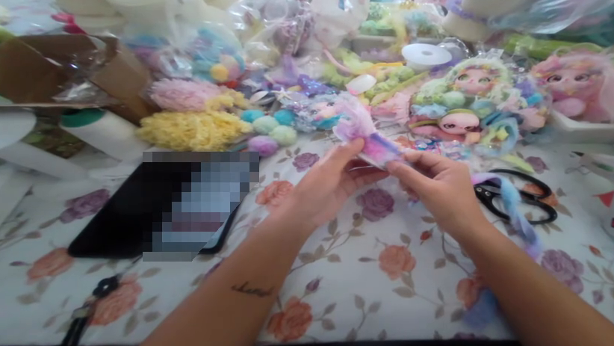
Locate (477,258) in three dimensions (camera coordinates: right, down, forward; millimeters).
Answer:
(158, 108, 203)

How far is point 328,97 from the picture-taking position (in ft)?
1.23

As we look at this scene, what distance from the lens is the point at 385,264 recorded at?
0.850ft

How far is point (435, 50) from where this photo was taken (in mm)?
342

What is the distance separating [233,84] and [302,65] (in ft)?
0.43

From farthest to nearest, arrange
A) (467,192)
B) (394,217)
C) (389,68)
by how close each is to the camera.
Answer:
(389,68)
(394,217)
(467,192)

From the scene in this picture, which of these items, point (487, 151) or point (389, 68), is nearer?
point (487, 151)

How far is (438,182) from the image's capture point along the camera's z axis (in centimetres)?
20.0

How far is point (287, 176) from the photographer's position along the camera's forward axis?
1.114 feet

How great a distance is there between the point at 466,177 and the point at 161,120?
1.211 feet

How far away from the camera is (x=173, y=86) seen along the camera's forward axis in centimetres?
33.1

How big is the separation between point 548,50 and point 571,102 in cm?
16.2

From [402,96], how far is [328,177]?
0.777 feet

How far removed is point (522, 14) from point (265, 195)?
0.56m

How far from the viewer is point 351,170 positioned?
11.98 inches

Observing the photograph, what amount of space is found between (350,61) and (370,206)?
342 millimetres

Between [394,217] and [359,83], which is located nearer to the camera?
[394,217]

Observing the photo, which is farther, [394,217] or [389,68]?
[389,68]

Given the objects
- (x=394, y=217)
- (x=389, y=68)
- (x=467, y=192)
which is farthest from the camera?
(x=389, y=68)

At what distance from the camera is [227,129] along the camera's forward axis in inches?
13.92

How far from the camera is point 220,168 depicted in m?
0.42

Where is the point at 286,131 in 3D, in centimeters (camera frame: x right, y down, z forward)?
(-2.8, -8.1, 35.7)

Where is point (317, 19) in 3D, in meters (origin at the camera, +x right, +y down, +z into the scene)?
(0.014, -0.364, 0.382)
